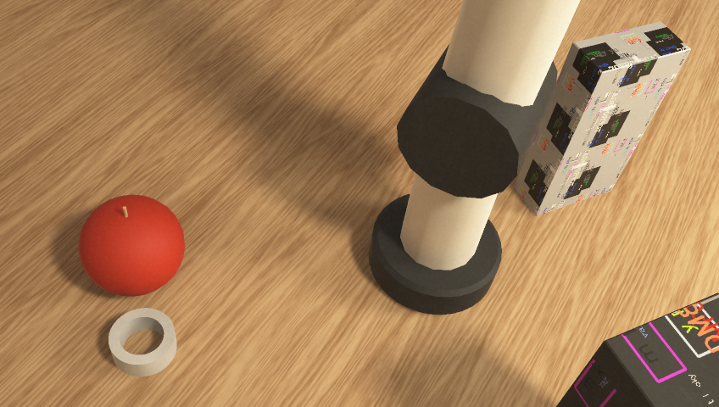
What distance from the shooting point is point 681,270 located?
2.198ft

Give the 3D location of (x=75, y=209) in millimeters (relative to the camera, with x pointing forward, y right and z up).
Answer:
(642, -246, -5)

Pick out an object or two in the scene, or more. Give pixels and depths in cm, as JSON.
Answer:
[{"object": "box", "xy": [599, 114], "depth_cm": 60.3}]

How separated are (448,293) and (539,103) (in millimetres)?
177

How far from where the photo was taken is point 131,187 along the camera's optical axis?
66.3 centimetres

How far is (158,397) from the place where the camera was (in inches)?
21.35

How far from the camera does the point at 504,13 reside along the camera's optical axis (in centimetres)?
41.0

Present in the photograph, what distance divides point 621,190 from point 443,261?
0.240 m

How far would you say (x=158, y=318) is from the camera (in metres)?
0.562

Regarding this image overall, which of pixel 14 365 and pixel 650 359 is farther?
pixel 14 365

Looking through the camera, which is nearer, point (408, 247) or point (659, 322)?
point (659, 322)

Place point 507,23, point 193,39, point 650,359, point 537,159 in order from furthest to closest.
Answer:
point 193,39 > point 537,159 > point 507,23 > point 650,359

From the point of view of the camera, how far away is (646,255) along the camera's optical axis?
0.676m

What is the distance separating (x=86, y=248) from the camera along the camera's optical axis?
21.61 inches

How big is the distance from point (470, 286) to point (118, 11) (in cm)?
50.5

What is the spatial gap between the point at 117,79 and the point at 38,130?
0.318ft

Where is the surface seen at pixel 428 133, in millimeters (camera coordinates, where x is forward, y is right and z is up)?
(478, 45, 45)

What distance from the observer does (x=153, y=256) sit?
550 millimetres
